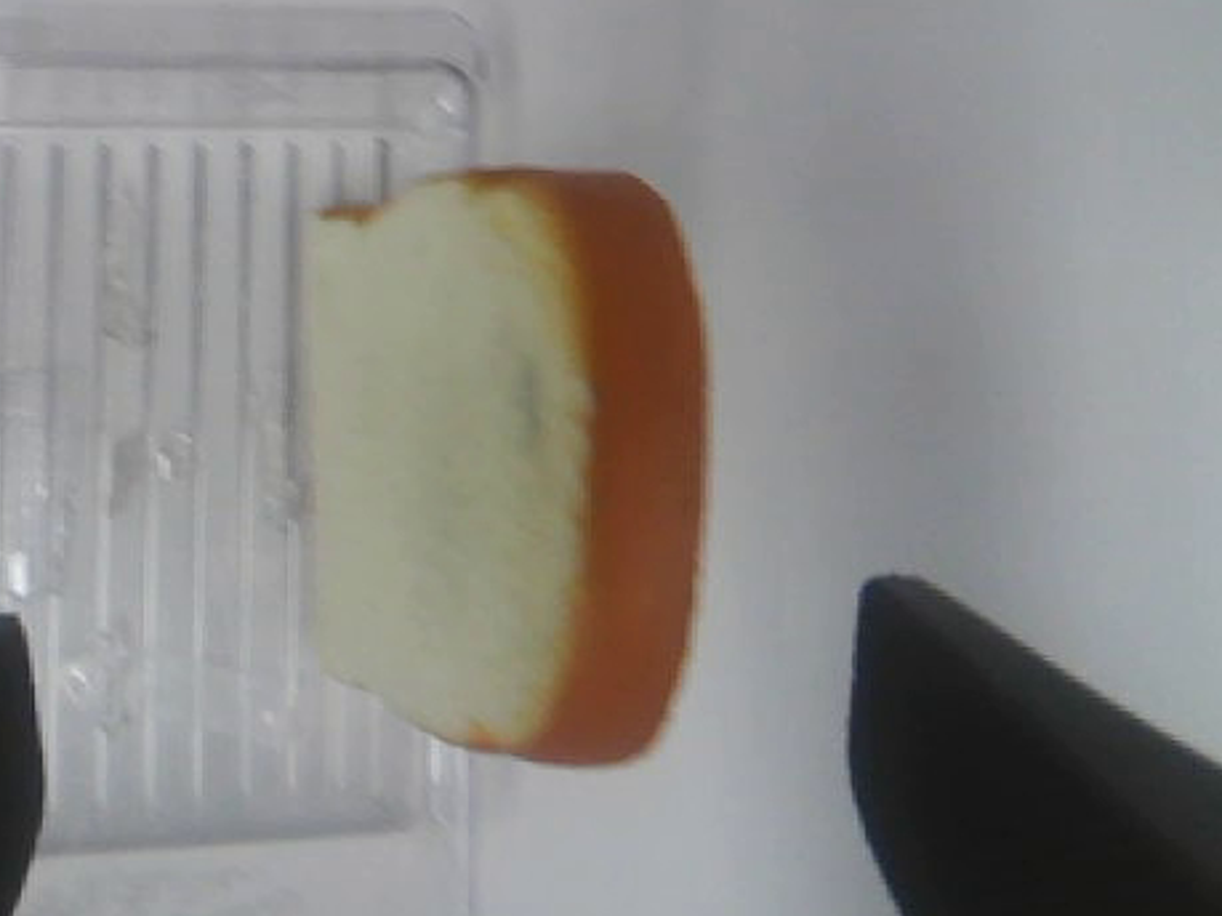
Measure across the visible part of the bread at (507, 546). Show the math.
Actual span: about 9.4 cm
Edge pixels: (507, 171), (507, 752)
Span in the image = 752 - 171 = 581 px
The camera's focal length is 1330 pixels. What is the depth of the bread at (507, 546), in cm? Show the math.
Depth = focal length * actual span / span in the image = 1330 * 9.4 / 581 = 21.5 cm
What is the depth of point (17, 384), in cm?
31.6
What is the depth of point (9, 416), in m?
0.32
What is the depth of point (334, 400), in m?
0.29
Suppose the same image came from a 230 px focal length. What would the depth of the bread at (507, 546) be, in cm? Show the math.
Depth = focal length * actual span / span in the image = 230 * 9.4 / 581 = 3.7 cm
